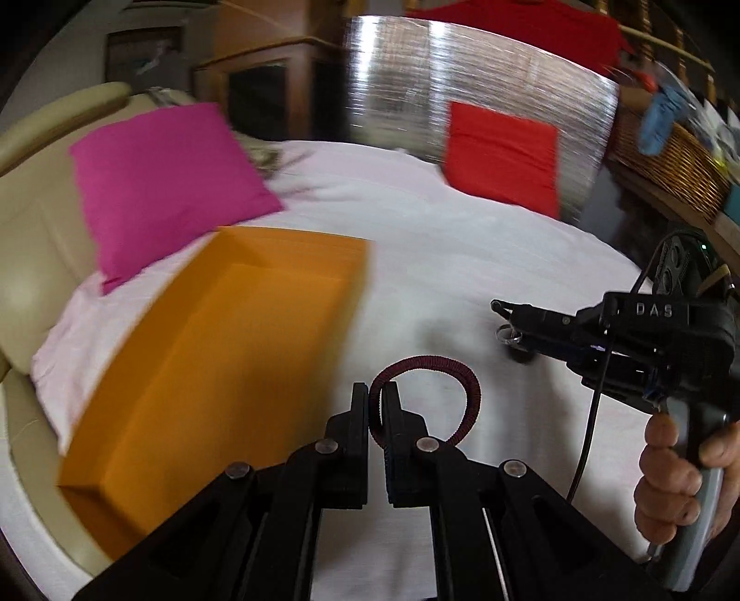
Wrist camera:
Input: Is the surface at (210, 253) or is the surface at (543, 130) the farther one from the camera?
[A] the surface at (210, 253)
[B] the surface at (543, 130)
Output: [B] the surface at (543, 130)
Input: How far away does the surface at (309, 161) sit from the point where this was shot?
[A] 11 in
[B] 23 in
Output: [B] 23 in
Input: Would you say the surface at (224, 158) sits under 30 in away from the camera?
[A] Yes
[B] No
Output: [A] Yes
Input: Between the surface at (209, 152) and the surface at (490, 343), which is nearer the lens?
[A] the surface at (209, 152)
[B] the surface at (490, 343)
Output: [B] the surface at (490, 343)
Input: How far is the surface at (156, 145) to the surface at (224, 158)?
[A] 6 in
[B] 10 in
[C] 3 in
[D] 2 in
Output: [A] 6 in
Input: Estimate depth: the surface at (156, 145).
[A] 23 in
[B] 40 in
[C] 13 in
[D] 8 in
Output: [C] 13 in
